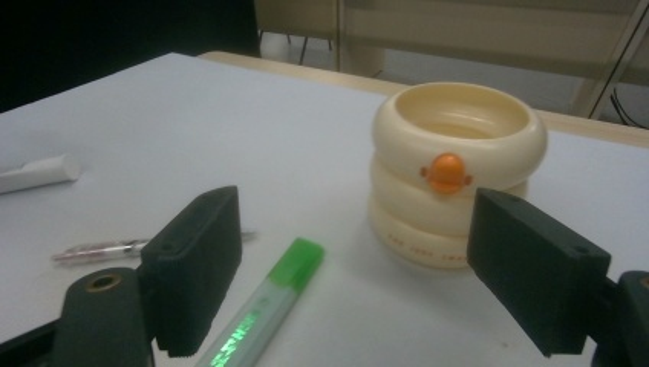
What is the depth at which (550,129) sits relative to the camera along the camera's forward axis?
40.7 centimetres

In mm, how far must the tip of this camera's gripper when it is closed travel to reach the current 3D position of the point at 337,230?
152

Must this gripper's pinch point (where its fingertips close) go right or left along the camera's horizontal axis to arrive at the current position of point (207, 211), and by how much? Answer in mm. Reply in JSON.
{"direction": "left", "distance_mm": 37}

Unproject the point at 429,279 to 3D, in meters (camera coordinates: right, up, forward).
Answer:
(0.072, -0.064, 0.224)

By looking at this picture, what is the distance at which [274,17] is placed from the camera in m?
2.04

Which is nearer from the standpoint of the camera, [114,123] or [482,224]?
[482,224]

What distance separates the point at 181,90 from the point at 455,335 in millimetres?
469

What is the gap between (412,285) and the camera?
221 mm

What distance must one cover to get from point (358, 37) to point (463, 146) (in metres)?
1.83

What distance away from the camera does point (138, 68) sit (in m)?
0.57

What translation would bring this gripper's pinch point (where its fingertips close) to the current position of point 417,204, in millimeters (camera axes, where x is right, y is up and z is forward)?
(47, -3, 86)

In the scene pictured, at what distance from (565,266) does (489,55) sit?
5.617ft

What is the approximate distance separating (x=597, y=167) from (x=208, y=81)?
1.648ft

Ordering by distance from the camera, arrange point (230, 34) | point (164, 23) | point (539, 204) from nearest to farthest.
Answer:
point (539, 204)
point (164, 23)
point (230, 34)

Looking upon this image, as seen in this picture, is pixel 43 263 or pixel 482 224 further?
pixel 43 263

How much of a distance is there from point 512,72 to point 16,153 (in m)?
2.62

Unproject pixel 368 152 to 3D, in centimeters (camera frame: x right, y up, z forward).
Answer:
(4.7, 3.4, 34.6)

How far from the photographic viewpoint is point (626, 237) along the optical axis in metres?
0.25

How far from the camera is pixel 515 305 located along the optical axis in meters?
0.08

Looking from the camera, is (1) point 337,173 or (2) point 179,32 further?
(2) point 179,32

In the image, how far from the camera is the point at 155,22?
3.187 feet

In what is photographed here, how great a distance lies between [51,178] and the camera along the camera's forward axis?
31.2cm

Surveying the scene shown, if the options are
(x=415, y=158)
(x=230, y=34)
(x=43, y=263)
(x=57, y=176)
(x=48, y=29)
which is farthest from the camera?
(x=230, y=34)

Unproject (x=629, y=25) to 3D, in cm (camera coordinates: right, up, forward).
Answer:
(109.8, 57.2, 118.6)

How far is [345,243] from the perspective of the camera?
251mm

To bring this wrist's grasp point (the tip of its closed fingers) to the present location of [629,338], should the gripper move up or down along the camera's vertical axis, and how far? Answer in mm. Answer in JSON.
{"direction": "down", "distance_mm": 18}

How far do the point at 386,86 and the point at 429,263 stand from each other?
37.4 centimetres
